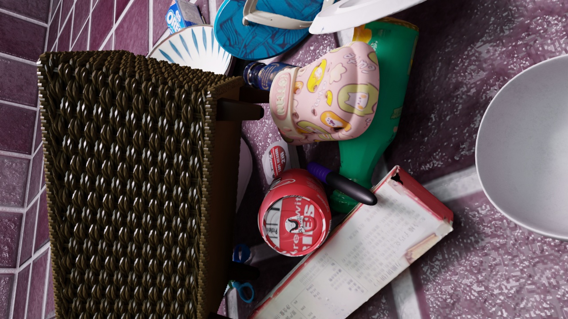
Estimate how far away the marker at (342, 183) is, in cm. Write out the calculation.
Edge pixels: (307, 165), (377, 202)
Physical span parallel to the image plane ≈ 8.2 cm
Span in the image = √((377 − 307)² + (202 − 165)²) = 79 px
Focal length ≈ 410 px
Depth = focal length × physical span / span in the image = 410 × 8.2 / 79 = 42.6 cm
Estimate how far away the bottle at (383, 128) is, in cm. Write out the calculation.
Edge pixels: (377, 19), (352, 209)
Physical span parallel to the image plane ≈ 21.0 cm
Span in the image = √((377 − 352)² + (209 − 19)²) = 192 px
Depth = focal length × physical span / span in the image = 410 × 21.0 / 192 = 44.8 cm
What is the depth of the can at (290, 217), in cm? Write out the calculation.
Edge pixels: (296, 168), (295, 256)
Physical span parallel to the image plane ≈ 10.1 cm
Span in the image = √((296 − 295)² + (256 − 168)²) = 88 px
Depth = focal length × physical span / span in the image = 410 × 10.1 / 88 = 47.1 cm
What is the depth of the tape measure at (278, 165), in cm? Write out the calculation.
Edge pixels: (262, 167), (296, 147)
Physical span parallel to the image plane ≈ 5.6 cm
Span in the image = √((296 − 262)² + (167 − 147)²) = 39 px
Depth = focal length × physical span / span in the image = 410 × 5.6 / 39 = 58.9 cm
